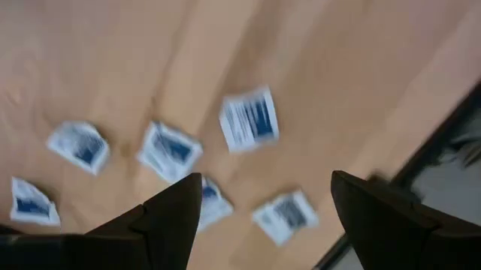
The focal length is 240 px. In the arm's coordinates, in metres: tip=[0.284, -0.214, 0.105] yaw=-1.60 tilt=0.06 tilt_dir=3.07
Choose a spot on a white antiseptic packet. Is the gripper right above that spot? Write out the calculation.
White antiseptic packet: at (34, 209)
Going straight down, the gripper lands at: (255, 111)
Error right in the picture ≈ -0.231 m
Error up in the picture ≈ -0.109 m
Picture right, in the arm's axes = (cos(yaw), sin(yaw)) = (cos(-1.60), sin(-1.60)) = (-0.029, -1.000)
Picture up, in the arm's axes = (-sin(yaw), cos(yaw)) = (1.000, -0.029)
Move = error right * picture right + error up * picture up = -0.231 * (-0.029, -1.000) + (-0.109) * (1.000, -0.029) = (-0.102, 0.234) m
New position = tip + move = (0.284, -0.214) + (-0.102, 0.234) = (0.182, 0.020) m
Distance to move = sqrt((-0.102)^2 + 0.234^2) = 0.255 m
Lined up (within 0.02 m)? 0.255 >= 0.02, so no
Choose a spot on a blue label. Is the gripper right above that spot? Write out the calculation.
Blue label: at (176, 149)
Going straight down, the gripper lands at: (255, 111)
Error right in the picture ≈ -0.071 m
Error up in the picture ≈ -0.037 m
Picture right, in the arm's axes = (cos(yaw), sin(yaw)) = (cos(-1.60), sin(-1.60)) = (-0.029, -1.000)
Picture up, in the arm's axes = (-sin(yaw), cos(yaw)) = (1.000, -0.029)
Move = error right * picture right + error up * picture up = -0.071 * (-0.029, -1.000) + (-0.037) * (1.000, -0.029) = (-0.035, 0.072) m
New position = tip + move = (0.284, -0.214) + (-0.035, 0.072) = (0.249, -0.142) m
Distance to move = sqrt((-0.035)^2 + 0.072^2) = 0.080 m
Lined up (within 0.02 m)? 0.080 >= 0.02, so no
